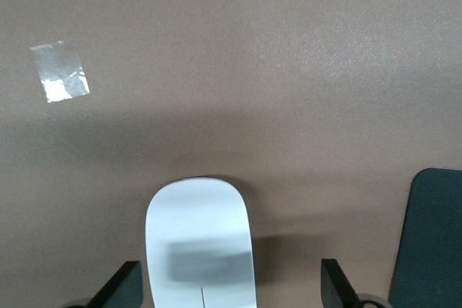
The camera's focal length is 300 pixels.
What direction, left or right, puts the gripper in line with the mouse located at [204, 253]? left
